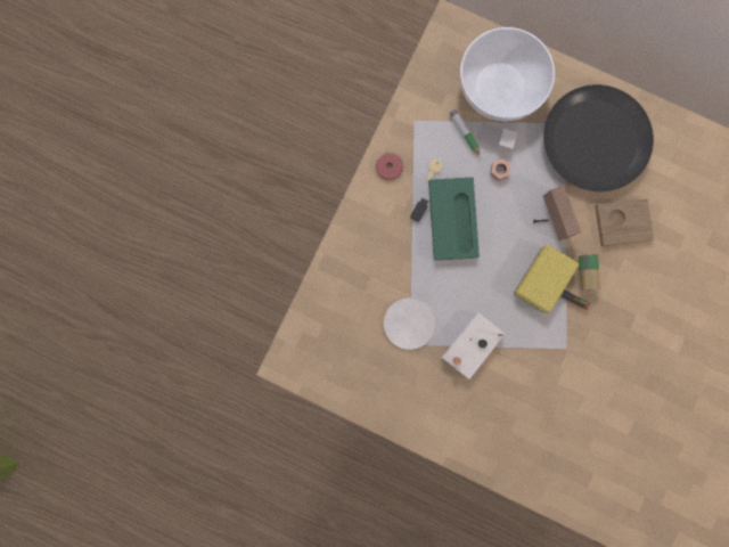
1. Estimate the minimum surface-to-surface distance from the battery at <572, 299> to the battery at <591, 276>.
Around 1.2cm.
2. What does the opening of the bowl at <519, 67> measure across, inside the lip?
Around 15.7cm.
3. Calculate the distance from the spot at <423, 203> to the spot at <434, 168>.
Around 7.0cm.
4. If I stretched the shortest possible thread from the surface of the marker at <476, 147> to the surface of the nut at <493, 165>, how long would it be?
Around 2.3cm.
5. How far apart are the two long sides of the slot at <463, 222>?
Around 2.7cm.
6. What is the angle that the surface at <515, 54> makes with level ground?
Around 46 deg.
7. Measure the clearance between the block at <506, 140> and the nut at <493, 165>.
Around 2.0cm.
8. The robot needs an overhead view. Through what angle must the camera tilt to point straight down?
Around 5 deg.
